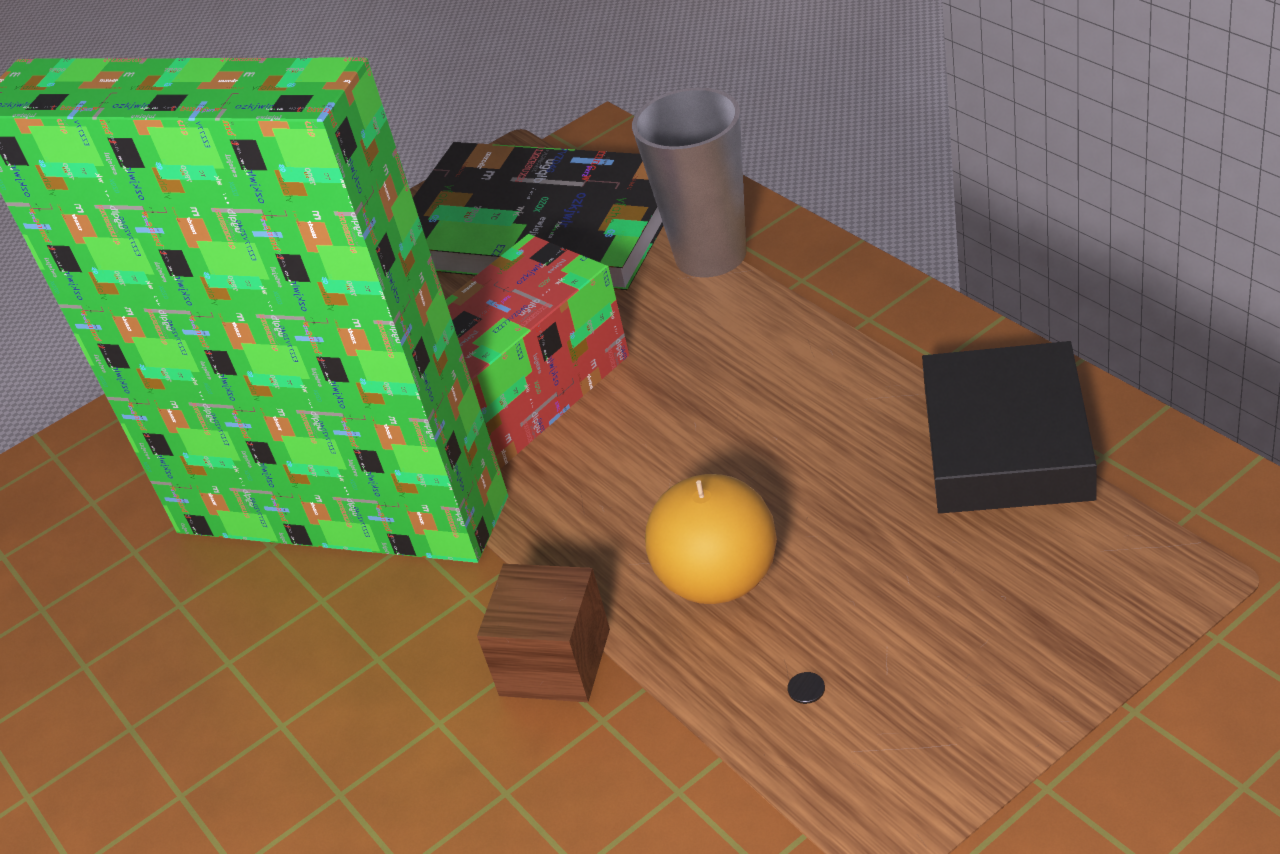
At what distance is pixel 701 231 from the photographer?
105.9cm

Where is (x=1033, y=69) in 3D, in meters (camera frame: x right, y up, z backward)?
(0.329, 0.299, -1.423)

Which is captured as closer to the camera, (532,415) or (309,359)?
(309,359)

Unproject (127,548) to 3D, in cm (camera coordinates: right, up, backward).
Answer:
(-30.0, -7.1, -99.8)

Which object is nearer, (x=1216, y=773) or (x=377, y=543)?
(x=1216, y=773)

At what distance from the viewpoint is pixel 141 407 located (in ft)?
3.027

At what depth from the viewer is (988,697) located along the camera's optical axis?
81.2 cm

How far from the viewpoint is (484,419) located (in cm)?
96.2

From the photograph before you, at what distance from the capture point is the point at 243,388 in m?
0.887

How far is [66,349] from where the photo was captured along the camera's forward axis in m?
2.693

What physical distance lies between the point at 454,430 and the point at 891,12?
2.296 meters

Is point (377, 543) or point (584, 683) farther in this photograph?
point (377, 543)

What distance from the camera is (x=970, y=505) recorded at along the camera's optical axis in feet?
2.946

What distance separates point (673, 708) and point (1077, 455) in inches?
9.72

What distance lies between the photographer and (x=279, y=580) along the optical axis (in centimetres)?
95.7

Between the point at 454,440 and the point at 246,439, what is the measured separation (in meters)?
0.116

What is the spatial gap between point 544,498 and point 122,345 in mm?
244
